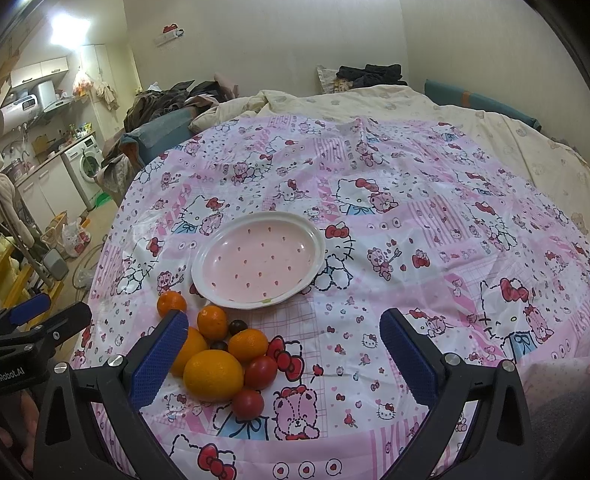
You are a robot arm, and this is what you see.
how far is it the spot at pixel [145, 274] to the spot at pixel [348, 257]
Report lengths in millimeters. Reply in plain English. The real-world distance between the spot at pixel [145, 274] and the spot at pixel [348, 257] is approximately 330 mm.
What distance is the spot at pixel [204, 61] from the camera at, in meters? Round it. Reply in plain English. From the viewpoint of this photo, the spot at pixel [204, 61] is 1.15 m away.
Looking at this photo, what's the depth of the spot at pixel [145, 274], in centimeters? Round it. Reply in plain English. In this image, the depth of the spot at pixel [145, 274] is roughly 33 cm.
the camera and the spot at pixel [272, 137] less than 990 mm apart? Yep
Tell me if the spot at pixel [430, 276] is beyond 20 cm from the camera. Yep
